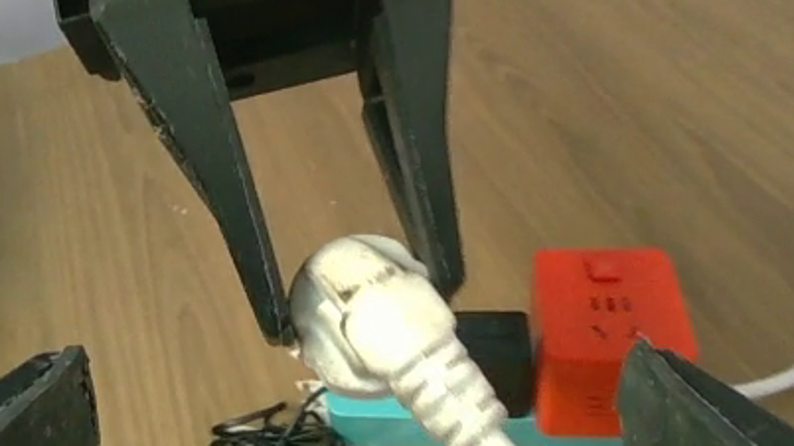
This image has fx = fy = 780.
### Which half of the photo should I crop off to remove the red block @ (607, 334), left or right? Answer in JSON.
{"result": "right"}

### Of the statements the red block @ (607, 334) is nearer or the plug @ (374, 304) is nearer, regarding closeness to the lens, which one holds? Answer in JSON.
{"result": "the plug is nearer"}

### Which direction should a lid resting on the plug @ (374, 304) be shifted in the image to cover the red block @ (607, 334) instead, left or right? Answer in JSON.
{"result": "right"}

